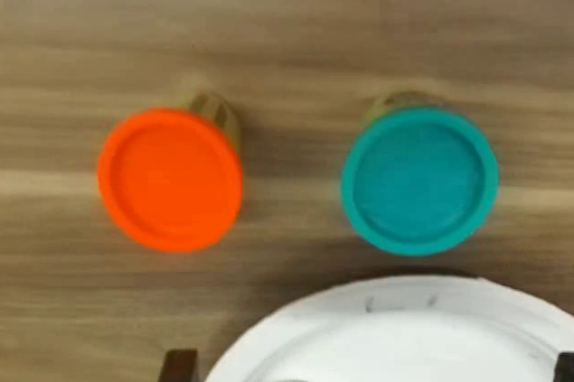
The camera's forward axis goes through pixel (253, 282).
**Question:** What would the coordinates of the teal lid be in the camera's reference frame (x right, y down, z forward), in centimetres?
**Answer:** (5.6, -3.7, 22.1)

